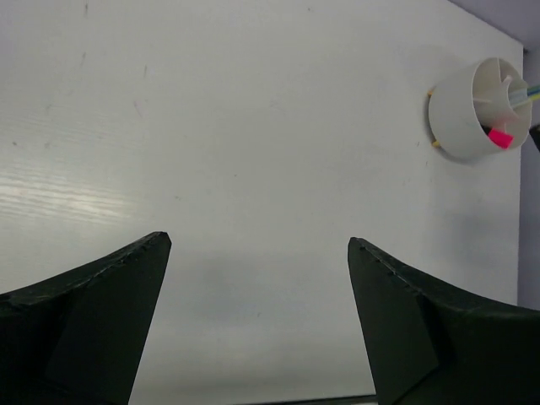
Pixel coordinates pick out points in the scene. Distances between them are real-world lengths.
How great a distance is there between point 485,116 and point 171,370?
569mm

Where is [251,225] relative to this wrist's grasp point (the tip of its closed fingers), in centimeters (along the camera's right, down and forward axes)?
(-1.7, 0.9, 27.9)

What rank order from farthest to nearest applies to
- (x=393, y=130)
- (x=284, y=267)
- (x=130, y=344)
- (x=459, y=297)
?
(x=393, y=130)
(x=284, y=267)
(x=130, y=344)
(x=459, y=297)

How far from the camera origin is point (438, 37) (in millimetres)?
604

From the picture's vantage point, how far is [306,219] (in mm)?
461

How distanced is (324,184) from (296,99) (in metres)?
0.127

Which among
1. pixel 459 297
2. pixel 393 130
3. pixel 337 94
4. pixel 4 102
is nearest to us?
pixel 459 297

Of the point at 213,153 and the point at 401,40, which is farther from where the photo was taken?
the point at 401,40

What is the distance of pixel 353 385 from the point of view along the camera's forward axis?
1.550ft

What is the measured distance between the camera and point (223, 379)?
0.398 metres

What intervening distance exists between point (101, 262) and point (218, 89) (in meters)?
0.360

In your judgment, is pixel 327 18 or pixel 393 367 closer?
pixel 393 367

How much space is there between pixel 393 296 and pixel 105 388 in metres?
0.088

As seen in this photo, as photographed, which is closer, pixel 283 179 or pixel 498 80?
pixel 283 179

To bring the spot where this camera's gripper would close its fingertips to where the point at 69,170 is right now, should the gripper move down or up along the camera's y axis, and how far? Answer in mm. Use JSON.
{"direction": "up", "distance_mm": 54}

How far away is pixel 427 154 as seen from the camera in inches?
22.39

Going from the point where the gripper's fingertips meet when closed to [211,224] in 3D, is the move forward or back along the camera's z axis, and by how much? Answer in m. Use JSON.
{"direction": "forward", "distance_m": 0.257}

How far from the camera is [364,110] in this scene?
519 millimetres

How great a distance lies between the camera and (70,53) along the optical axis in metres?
0.357

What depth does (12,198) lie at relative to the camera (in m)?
0.327

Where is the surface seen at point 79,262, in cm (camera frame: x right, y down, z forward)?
(-20.1, 6.0, 34.6)

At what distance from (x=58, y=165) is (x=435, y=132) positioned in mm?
547

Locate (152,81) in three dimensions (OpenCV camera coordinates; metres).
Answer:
(-0.140, -0.147, 0.390)

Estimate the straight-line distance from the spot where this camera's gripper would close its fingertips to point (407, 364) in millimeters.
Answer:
80

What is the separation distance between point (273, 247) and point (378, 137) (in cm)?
25.1

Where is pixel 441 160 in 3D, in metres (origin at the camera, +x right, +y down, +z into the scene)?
(0.304, -0.079, 0.582)

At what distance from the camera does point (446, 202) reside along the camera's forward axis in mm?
579
